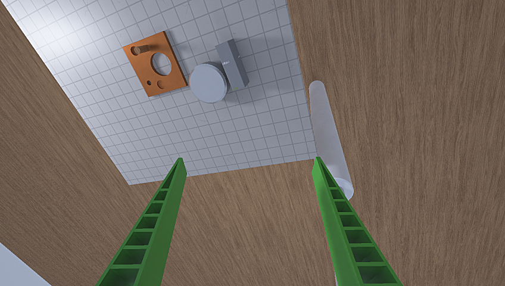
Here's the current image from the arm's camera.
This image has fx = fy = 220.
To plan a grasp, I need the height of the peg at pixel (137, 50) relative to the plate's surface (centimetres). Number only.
3.6
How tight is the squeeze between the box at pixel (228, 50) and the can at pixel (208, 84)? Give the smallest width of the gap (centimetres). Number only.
1.0
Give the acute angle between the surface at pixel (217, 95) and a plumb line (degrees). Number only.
89
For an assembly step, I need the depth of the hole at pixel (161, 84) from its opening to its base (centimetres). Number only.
0.4
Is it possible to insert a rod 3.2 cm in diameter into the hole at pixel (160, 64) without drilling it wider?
yes
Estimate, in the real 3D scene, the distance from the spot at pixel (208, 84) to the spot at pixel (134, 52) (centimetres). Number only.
19.1
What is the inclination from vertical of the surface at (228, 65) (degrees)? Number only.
90
